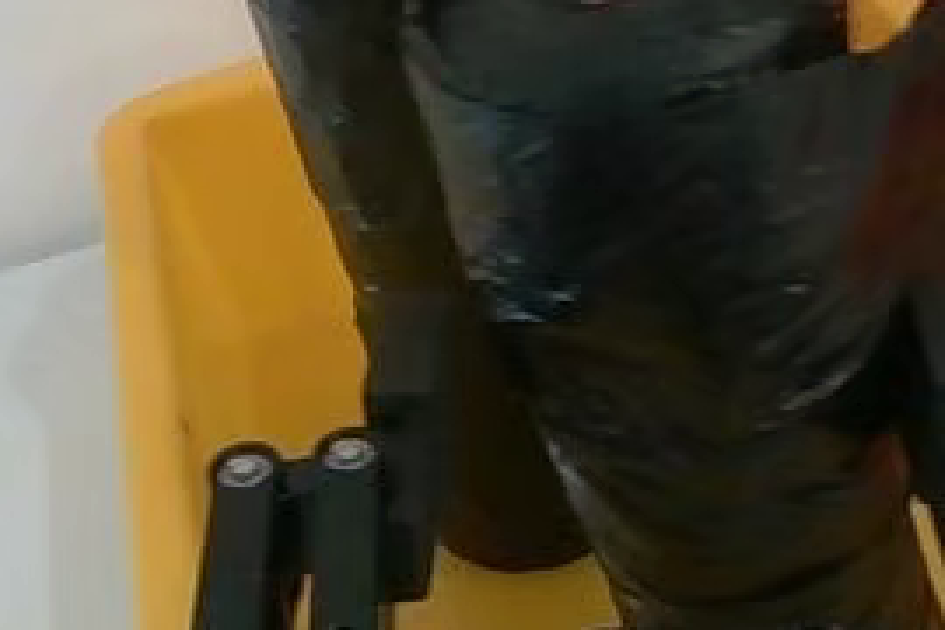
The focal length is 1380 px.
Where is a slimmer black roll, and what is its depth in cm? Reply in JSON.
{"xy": [701, 194], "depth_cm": 13.4}
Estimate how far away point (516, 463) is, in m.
0.277
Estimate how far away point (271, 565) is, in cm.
14.2
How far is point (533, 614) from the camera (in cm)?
29.2
